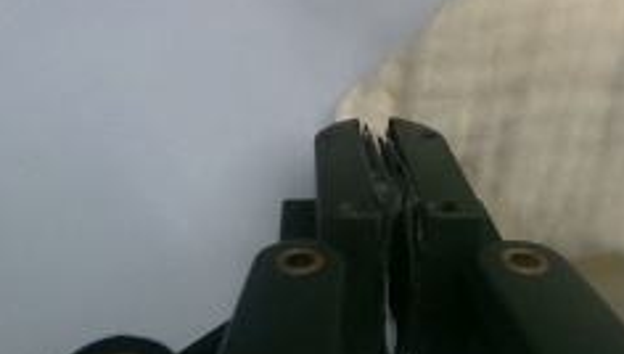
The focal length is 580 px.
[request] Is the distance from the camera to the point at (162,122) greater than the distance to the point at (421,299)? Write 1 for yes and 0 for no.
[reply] 1
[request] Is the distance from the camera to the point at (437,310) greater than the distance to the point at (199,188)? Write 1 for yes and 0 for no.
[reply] 0
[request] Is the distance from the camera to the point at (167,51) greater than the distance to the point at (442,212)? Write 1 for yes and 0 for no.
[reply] 1
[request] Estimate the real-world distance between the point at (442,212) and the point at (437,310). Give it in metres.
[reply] Roughly 0.013 meters
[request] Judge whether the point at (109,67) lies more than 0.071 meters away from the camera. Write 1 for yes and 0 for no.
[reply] 1
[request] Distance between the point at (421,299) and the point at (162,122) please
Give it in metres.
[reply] Roughly 0.075 meters
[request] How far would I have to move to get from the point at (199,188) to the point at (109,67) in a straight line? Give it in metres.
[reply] Roughly 0.038 meters
